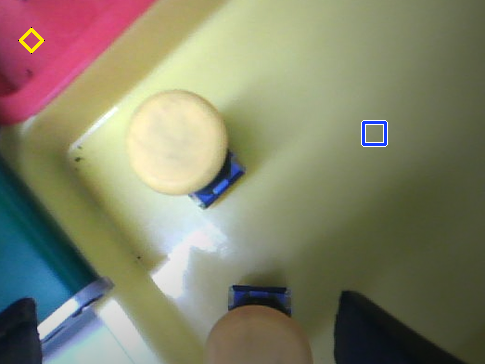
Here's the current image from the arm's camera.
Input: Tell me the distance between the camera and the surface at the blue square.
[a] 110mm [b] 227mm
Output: b
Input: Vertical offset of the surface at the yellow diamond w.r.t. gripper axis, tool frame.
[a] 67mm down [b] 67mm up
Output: b
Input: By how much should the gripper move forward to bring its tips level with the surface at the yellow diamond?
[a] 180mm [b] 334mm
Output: a
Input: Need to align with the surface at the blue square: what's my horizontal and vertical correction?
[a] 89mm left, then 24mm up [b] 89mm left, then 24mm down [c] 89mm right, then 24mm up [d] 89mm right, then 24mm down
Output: c
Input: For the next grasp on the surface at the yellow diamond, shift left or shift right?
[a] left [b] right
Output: a
